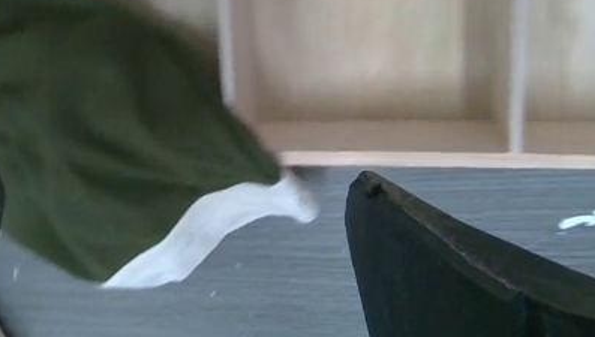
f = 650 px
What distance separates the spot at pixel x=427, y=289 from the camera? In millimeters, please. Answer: Around 109 millimeters.
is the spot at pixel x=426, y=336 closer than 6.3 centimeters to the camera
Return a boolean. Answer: False
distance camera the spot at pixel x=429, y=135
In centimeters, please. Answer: Around 29.2 centimeters.
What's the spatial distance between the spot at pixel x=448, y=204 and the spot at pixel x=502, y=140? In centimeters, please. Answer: Around 5.7 centimeters.
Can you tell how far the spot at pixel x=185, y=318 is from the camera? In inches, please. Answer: Around 14.5 inches.
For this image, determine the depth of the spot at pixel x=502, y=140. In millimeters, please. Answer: Around 280 millimeters.
